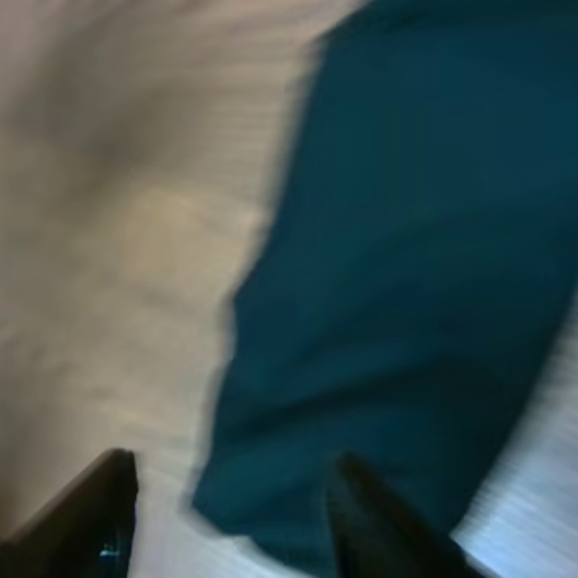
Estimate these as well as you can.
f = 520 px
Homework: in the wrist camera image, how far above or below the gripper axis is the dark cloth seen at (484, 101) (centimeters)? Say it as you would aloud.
Five centimetres up

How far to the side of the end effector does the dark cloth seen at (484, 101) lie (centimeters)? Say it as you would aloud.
Twelve centimetres right

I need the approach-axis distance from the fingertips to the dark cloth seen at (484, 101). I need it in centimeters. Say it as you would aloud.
Nineteen centimetres

